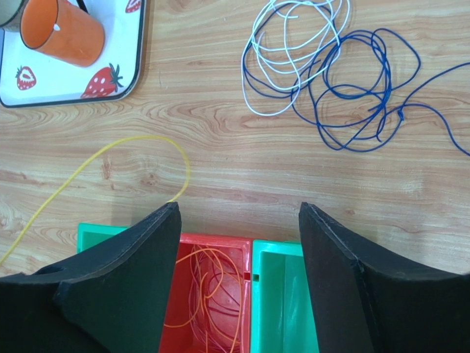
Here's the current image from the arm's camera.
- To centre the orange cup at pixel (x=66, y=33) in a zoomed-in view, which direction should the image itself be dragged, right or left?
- Right.
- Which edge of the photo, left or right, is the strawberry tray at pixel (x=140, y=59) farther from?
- Right.
